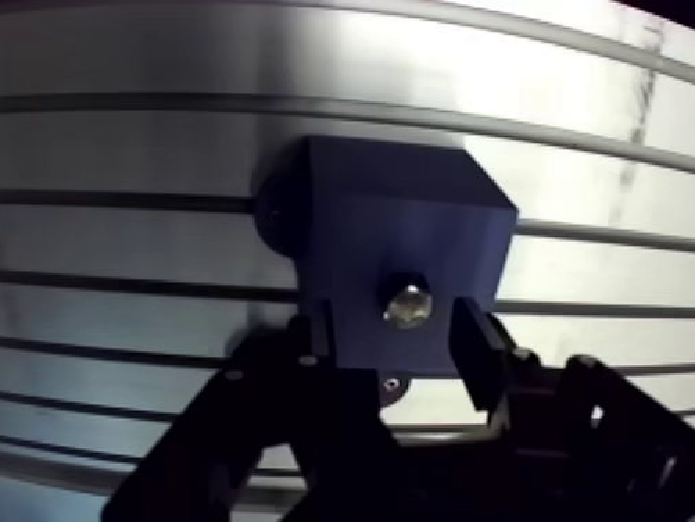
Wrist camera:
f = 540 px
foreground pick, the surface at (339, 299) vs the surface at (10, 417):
The surface at (339, 299).
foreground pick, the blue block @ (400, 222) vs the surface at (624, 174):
The blue block @ (400, 222).
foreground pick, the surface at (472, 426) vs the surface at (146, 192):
The surface at (146, 192).
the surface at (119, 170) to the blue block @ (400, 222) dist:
14.0 cm.
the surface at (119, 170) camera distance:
23.5 cm.
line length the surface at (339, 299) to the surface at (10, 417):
28.0 cm.
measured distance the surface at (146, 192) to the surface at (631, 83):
25.1 cm.
